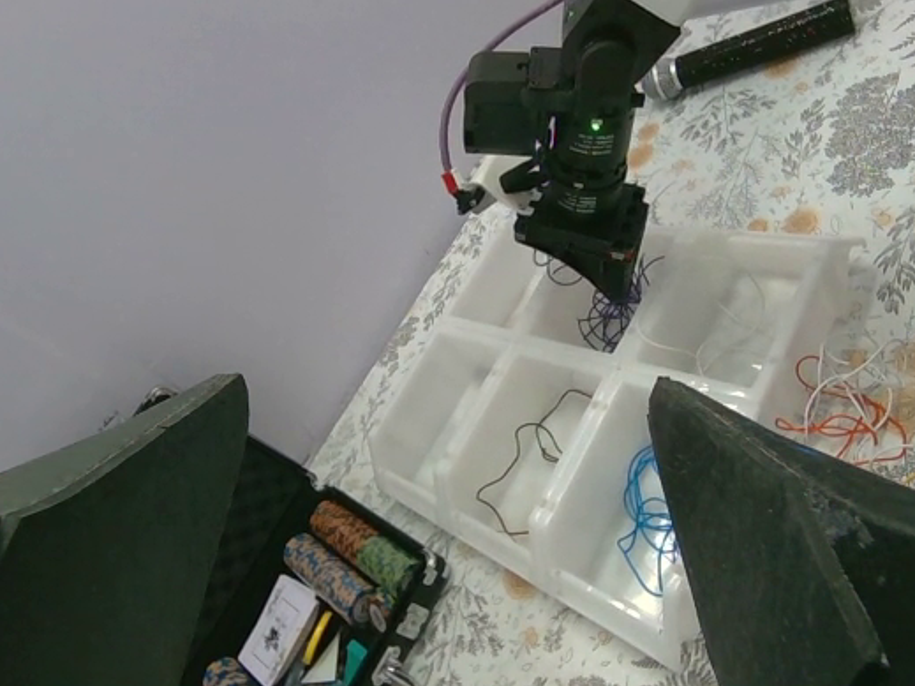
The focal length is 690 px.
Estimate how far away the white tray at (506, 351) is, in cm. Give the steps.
True size ≈ 34.5 cm
Edge pixels: (516, 572), (677, 229)
Size in the image = √((677 - 516)² + (572 - 229)²) = 379 px
Depth = focal length · true size / size in the image = 690 · 34.5 / 379 = 62.8 cm
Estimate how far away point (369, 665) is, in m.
0.603
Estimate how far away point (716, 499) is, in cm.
11.3
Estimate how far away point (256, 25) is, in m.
0.779
